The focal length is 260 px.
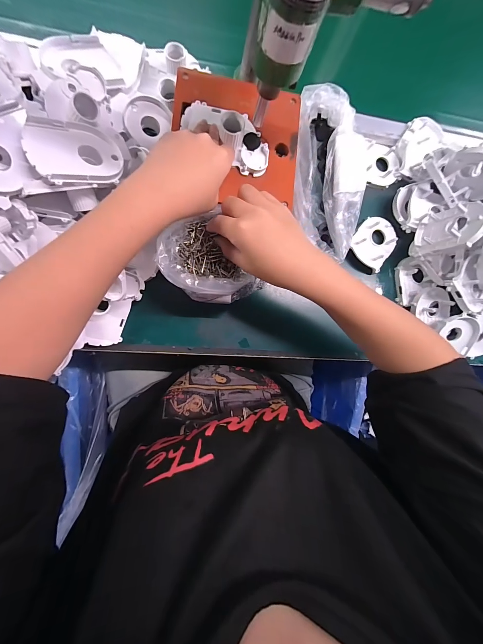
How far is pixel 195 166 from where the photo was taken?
0.743 feet

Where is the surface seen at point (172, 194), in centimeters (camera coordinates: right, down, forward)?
(-5.9, -11.0, 22.4)

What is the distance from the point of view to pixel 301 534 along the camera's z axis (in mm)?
186

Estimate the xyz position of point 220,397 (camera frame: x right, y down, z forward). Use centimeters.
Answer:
(-3.0, 10.5, 36.2)

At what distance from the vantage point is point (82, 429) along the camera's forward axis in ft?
1.543

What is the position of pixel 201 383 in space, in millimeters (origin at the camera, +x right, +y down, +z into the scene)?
(-58, 90, 380)

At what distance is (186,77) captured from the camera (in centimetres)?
30.3

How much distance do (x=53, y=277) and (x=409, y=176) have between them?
49.4 cm

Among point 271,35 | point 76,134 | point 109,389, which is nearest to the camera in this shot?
point 271,35

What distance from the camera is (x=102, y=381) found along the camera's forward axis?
0.513m

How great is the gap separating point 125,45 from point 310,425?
0.501 meters

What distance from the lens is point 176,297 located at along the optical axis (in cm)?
35.0

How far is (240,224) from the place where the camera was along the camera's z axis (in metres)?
0.241

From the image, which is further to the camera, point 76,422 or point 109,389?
point 109,389

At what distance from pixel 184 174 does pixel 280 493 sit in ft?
0.897

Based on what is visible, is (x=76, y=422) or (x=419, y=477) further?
(x=76, y=422)

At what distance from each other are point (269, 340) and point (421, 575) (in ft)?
0.880

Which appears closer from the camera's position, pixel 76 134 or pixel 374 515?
pixel 374 515

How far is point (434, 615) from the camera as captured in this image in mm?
146

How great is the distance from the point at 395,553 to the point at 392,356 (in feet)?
0.574

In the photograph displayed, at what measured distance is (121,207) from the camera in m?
0.212

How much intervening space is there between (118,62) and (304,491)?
0.514 m

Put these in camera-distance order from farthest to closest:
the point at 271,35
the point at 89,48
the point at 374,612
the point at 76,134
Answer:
1. the point at 89,48
2. the point at 76,134
3. the point at 271,35
4. the point at 374,612
